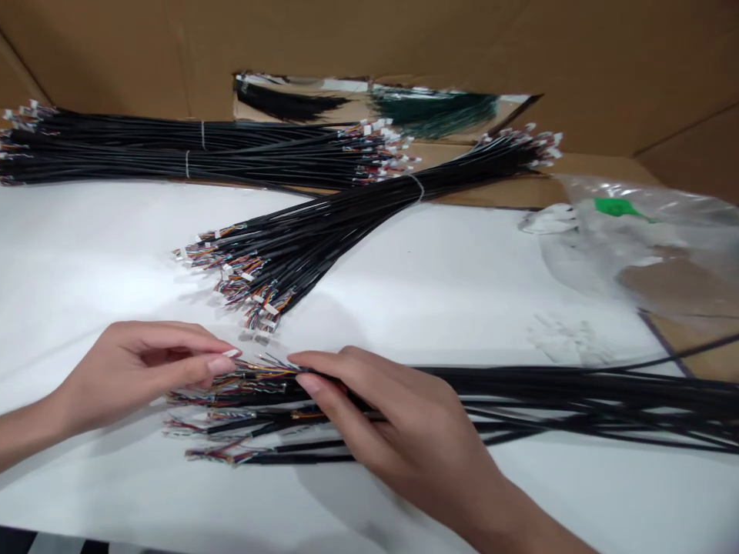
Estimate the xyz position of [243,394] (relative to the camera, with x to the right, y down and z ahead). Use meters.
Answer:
(-0.090, 0.125, 0.174)

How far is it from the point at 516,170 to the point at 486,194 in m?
0.07

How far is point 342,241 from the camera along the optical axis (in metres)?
0.28

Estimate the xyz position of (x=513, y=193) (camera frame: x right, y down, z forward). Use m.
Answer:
(0.175, -0.154, 0.478)

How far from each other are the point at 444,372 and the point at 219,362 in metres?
0.21

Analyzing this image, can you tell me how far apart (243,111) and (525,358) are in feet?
1.91

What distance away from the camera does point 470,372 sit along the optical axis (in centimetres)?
28.9

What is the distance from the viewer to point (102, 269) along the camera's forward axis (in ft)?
0.52

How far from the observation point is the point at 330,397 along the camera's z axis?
0.15 metres

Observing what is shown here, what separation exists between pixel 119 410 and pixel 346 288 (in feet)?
0.77

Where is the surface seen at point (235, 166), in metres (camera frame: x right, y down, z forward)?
(-0.153, -0.189, 0.273)

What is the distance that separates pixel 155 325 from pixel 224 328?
9.3cm

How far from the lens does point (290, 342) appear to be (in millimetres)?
225

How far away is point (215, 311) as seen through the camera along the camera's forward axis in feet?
0.66

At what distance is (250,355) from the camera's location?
20.0cm

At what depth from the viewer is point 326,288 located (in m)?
0.27

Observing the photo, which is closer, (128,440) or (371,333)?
(128,440)

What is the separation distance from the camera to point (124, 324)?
0.322 feet

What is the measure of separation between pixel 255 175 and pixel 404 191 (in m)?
0.18
